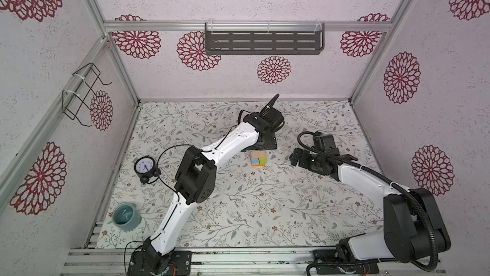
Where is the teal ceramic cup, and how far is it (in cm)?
(125, 215), 84.2 cm
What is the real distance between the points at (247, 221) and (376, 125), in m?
0.764
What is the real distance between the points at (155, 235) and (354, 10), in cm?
107.5
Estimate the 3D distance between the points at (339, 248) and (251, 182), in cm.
37.7
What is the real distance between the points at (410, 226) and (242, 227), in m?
0.531
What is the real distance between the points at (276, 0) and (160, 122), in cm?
75.7
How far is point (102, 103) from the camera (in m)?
0.980
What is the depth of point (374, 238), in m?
0.553
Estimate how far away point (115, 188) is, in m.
0.933
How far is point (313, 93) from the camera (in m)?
1.273
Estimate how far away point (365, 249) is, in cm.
59.4
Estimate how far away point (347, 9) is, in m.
0.918
